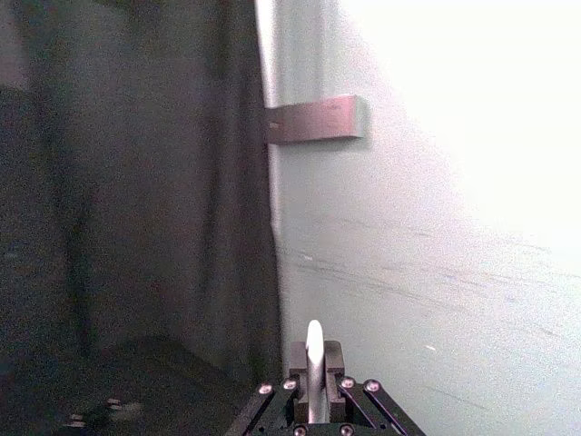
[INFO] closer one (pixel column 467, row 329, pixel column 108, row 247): pixel column 467, row 329
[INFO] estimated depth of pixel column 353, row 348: 0.872 metres
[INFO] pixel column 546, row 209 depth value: 0.581 metres
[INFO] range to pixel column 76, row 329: 0.800 metres
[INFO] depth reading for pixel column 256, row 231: 0.951 metres
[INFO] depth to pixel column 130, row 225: 0.831 metres
